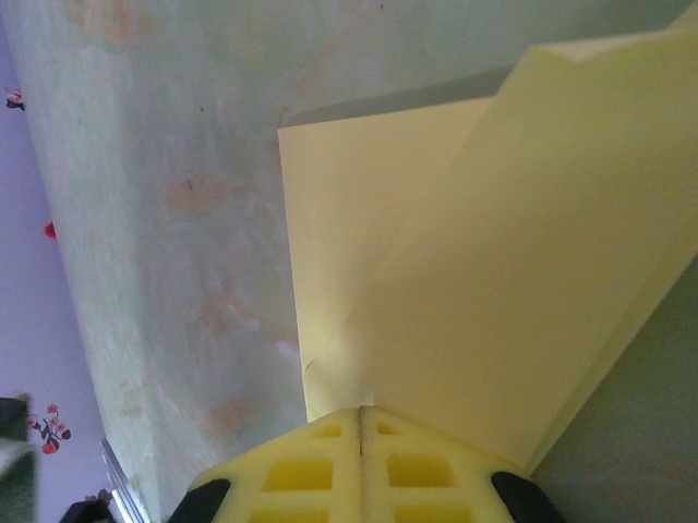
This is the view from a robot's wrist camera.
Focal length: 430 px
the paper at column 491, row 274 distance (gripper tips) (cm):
5.0
